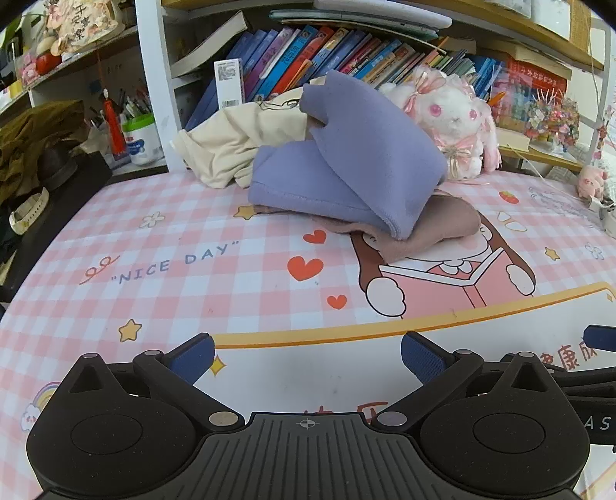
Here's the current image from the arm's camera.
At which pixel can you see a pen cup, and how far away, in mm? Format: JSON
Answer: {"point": [143, 139], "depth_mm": 473}
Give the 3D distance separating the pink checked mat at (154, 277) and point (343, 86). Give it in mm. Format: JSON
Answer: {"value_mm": 289}
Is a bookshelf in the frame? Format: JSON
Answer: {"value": true}
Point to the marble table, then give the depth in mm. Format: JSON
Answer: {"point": null, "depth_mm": null}
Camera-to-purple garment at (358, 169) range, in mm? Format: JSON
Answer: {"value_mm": 255}
